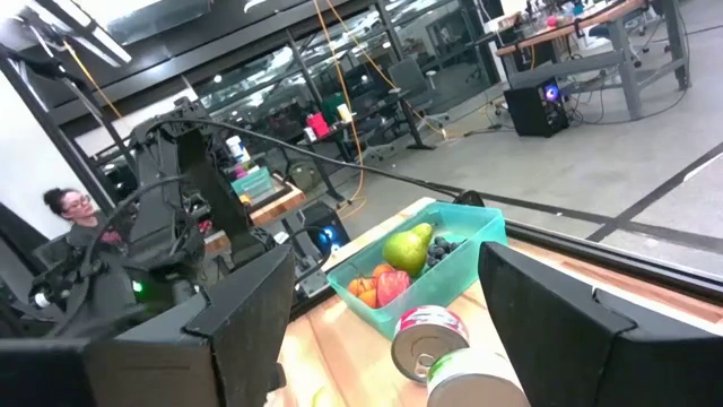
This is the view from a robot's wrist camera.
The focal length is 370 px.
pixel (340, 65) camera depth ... 4.74 metres
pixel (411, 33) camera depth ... 4.83 metres
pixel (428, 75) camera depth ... 5.00 metres
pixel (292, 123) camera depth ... 4.80 metres
